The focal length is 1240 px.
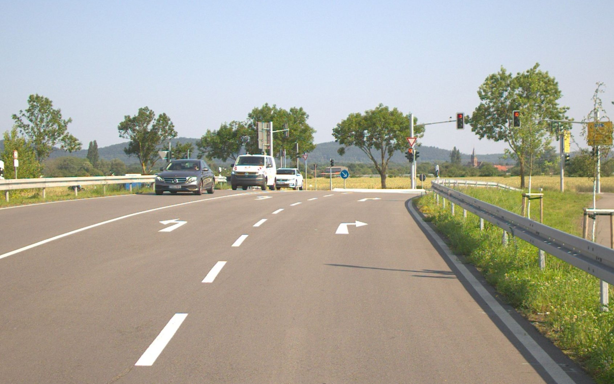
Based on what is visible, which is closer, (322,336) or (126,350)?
(126,350)

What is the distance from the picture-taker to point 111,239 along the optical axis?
870 inches

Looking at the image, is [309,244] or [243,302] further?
[309,244]

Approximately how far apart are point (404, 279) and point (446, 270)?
152cm

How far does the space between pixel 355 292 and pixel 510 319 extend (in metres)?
2.64

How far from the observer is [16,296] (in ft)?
44.2

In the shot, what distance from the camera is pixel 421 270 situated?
674 inches

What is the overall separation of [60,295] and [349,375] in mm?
5420

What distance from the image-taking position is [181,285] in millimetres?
14664

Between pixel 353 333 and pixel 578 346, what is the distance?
1985 millimetres

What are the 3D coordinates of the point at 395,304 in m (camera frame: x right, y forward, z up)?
(0.93, 13.14, -1.18)

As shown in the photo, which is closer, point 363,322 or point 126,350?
point 126,350

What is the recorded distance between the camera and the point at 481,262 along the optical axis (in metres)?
17.8

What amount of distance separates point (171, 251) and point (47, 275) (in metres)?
4.11

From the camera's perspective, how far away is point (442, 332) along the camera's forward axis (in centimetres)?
1101

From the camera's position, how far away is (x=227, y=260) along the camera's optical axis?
18.3m

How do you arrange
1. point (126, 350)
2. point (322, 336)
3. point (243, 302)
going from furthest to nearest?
point (243, 302) → point (322, 336) → point (126, 350)

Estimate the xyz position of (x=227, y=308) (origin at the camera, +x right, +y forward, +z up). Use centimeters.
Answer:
(-81, 1262, -117)

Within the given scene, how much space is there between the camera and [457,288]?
14863mm

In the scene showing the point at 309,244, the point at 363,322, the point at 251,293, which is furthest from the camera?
the point at 309,244

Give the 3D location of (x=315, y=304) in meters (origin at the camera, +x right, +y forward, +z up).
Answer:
(0.09, 12.98, -1.16)

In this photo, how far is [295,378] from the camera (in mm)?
8725

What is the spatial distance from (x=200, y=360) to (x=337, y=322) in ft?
8.13
